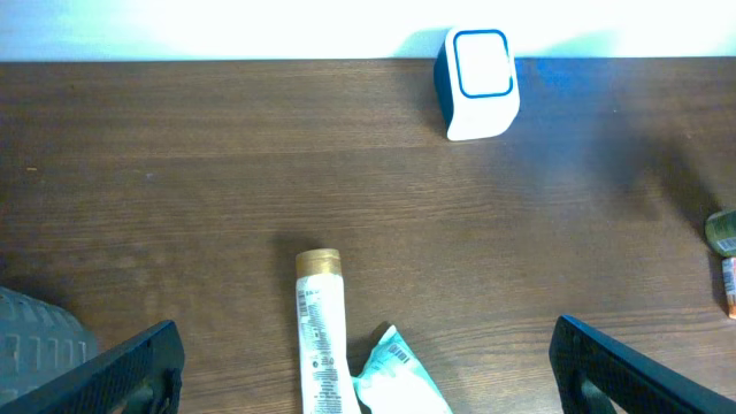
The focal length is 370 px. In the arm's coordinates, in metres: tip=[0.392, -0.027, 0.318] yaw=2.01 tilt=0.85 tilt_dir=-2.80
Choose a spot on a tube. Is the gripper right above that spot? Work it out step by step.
Tube: at (328, 392)
Where the gripper would land: (334, 353)
Gap right in the picture ≈ -0.003 m
Gap up in the picture ≈ -0.035 m
Picture right, in the arm's axes = (cos(yaw), sin(yaw)) = (cos(2.01), sin(2.01)) = (-0.425, 0.905)
Picture up, in the arm's axes = (-sin(yaw), cos(yaw)) = (-0.905, -0.425)
Move = gap right · picture right + gap up · picture up = -0.003 · (-0.425, 0.905) + (-0.035) · (-0.905, -0.425) = (0.033, 0.012) m
Target = tip + move = (0.392, -0.027) + (0.033, 0.012) = (0.425, -0.015) m
Length of the move = √(0.033² + 0.012²) = 0.035 m
Lined up (within 0.02 m)? 0.035 ≥ 0.02, so no
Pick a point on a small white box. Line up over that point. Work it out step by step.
Small white box: at (476, 85)
Where the gripper would land: (334, 353)
Gap right in the picture ≈ 0.158 m
Gap up in the picture ≈ 0.308 m
Picture right, in the arm's axes = (cos(yaw), sin(yaw)) = (cos(2.01), sin(2.01)) = (-0.425, 0.905)
Picture up, in the arm's axes = (-sin(yaw), cos(yaw)) = (-0.905, -0.425)
Move = gap right · picture right + gap up · picture up = 0.158 · (-0.425, 0.905) + 0.308 · (-0.905, -0.425) = (-0.346, 0.012) m
Target = tip + move = (0.392, -0.027) + (-0.346, 0.012) = (0.046, -0.015) m
Length of the move = √((-0.346)² + 0.012²) = 0.346 m
Lined up already (within 0.02 m)? 0.346 ≥ 0.02, so no
